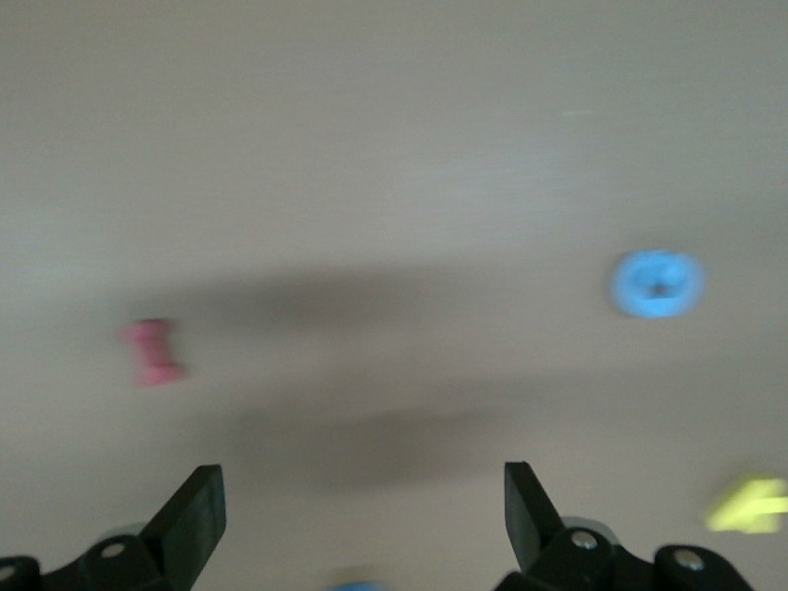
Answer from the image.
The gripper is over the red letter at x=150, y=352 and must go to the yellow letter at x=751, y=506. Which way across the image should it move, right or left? right
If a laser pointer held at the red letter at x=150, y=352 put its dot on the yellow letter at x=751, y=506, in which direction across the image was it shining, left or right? right
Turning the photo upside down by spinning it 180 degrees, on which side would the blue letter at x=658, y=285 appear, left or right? left
